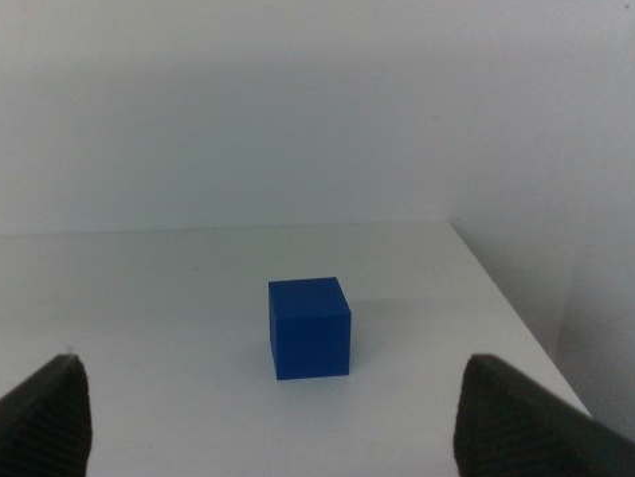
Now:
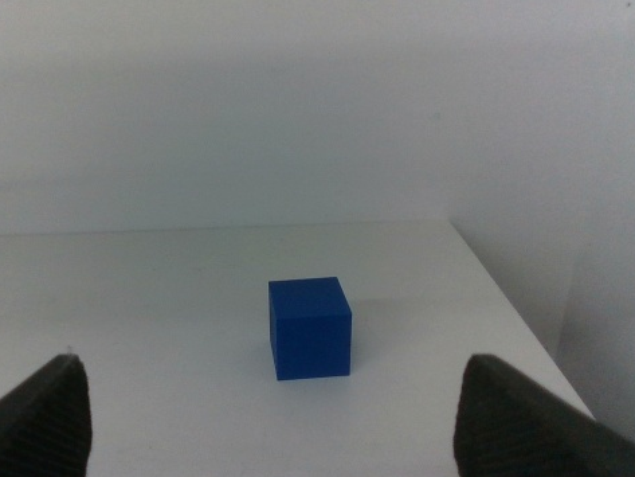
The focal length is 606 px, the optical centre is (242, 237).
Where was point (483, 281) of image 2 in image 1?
[483, 282]
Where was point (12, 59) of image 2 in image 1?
[12, 59]
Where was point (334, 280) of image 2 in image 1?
[334, 280]
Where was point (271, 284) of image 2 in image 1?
[271, 284]
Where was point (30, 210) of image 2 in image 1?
[29, 210]
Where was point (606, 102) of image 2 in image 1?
[604, 103]
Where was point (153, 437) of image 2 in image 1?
[153, 437]
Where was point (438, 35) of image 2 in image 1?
[437, 36]
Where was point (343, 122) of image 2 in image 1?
[342, 123]
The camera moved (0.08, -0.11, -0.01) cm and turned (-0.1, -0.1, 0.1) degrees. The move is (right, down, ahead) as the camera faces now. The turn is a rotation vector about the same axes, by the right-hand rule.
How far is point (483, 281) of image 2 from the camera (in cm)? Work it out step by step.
In image 1: (483, 282)
Lens distortion: small
Without the rotation = (483, 282) rotated by (0.1, 0.1, -0.1) degrees = (484, 281)
Disparity in x = 484 − 483 = 1 px, too small to triangulate
Depth ≈ 54.2 cm
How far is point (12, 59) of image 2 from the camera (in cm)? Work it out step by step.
In image 1: (12, 59)
Lens distortion: small
Without the rotation = (12, 59) rotated by (0.1, 0.1, -0.1) degrees = (13, 58)
Disparity in x = 13 − 12 = 1 px, too small to triangulate
Depth ≈ 59.2 cm
